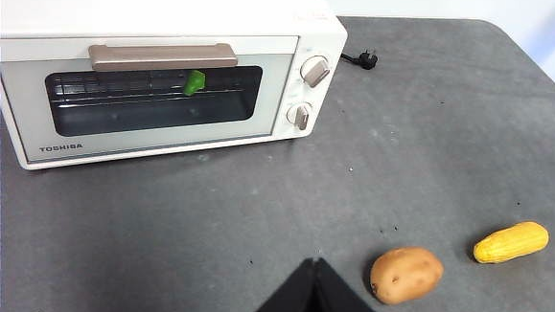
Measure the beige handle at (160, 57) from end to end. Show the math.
Physical size ≈ 13.0 cm
Endpoints: (90, 58), (235, 56)
Apparent size = √((235 - 90)² + (58 - 56)²) = 145 px
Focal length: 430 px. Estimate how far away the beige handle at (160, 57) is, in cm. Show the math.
Depth = focal length × physical size / apparent size = 430 × 13.0 / 145 = 38.6 cm
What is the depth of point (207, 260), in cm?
50.4
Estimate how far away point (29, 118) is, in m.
0.43
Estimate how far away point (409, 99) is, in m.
0.82
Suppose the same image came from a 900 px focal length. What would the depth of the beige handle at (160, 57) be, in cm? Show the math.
Depth = focal length × physical size / apparent size = 900 × 13.0 / 145 = 80.7 cm
